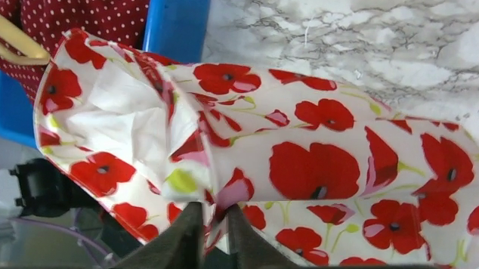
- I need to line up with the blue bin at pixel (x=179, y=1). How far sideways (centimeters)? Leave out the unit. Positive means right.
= -5.2
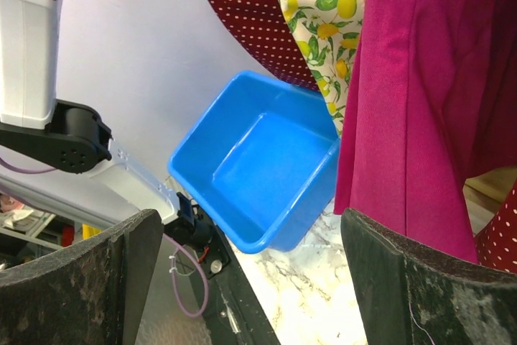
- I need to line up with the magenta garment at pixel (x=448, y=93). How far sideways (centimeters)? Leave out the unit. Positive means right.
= 14.0
